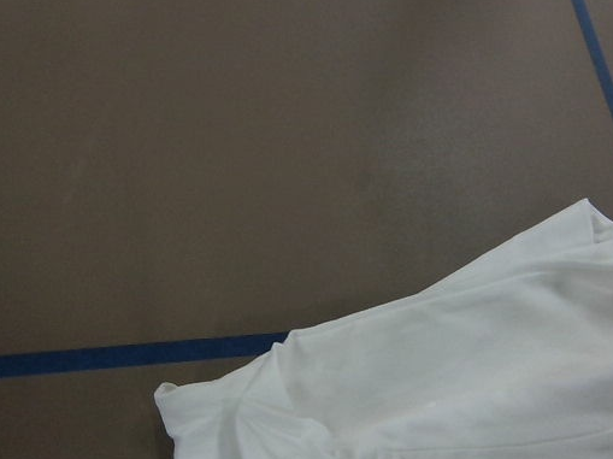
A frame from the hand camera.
Q: The point at (190, 431) further away than the point at (382, 143)? (Y/N)
A: N
Q: is the point at (30, 353) further away than 40cm from cam
(Y/N)
A: N
Q: From the camera, how far is the point at (141, 189)? Give it in centimeters.
A: about 29.0cm
Q: Depth estimate for the point at (183, 398), please. Give it in centimeters.
A: about 24.5cm
Q: I want to know how far the point at (436, 358) is from the camera. Give it in centimeters.
A: about 27.2cm
Q: So how far away from us is the point at (502, 277) in this picture? Give it in centimeters.
A: about 29.9cm
Q: How much is the distance from the point at (502, 277) to the point at (436, 358)? Give it in centimeters.
A: about 6.2cm
